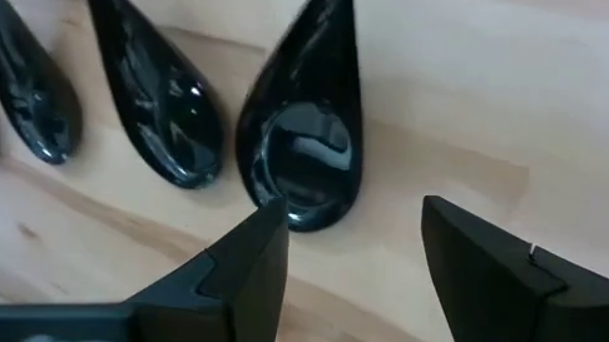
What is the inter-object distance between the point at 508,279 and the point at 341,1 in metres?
0.078

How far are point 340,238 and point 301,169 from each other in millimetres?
33

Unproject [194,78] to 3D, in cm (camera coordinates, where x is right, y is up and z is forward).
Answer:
(-4.1, 3.5, 15.2)

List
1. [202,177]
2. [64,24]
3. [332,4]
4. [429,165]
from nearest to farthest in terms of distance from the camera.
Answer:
[332,4] < [429,165] < [202,177] < [64,24]

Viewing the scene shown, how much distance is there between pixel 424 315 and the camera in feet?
0.482

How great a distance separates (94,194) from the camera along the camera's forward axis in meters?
0.221

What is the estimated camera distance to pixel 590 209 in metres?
0.111

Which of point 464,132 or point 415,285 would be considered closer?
point 464,132

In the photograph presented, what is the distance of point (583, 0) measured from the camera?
0.098 meters

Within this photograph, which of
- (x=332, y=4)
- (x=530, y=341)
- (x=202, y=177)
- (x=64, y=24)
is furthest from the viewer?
(x=64, y=24)

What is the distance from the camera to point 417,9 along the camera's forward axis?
0.388 feet

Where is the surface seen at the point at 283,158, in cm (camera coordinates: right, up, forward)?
(-0.7, 0.5, 14.3)

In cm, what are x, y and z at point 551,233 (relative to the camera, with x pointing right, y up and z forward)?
(7.4, -1.9, 11.8)

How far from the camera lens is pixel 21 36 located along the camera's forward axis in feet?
0.613

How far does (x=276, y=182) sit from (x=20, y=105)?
14.8 cm

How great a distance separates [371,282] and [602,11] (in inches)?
4.41

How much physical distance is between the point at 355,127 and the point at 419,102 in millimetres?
23

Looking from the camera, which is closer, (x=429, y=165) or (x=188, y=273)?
(x=188, y=273)

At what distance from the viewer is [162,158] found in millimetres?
173

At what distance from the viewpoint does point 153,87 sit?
15.9cm

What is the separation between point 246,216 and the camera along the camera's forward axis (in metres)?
0.175

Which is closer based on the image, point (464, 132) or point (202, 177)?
point (464, 132)

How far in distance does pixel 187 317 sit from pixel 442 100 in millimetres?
102
